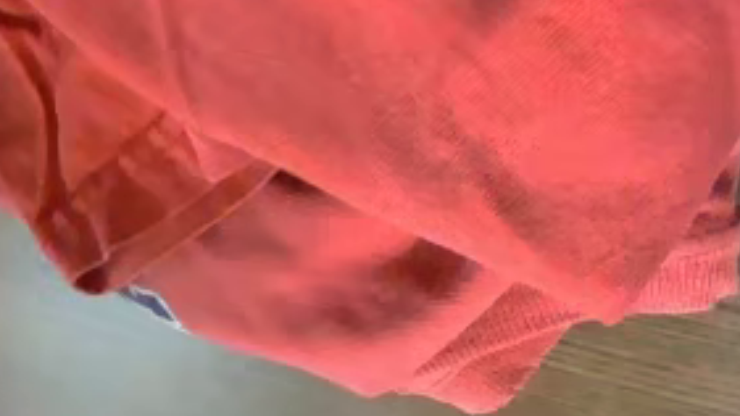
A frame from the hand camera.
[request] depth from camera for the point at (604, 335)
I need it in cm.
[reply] I'd say 20.3 cm.
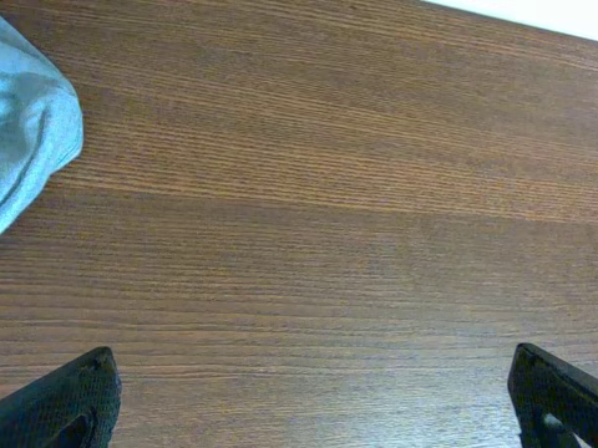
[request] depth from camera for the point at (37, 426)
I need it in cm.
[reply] I'd say 7.1 cm.
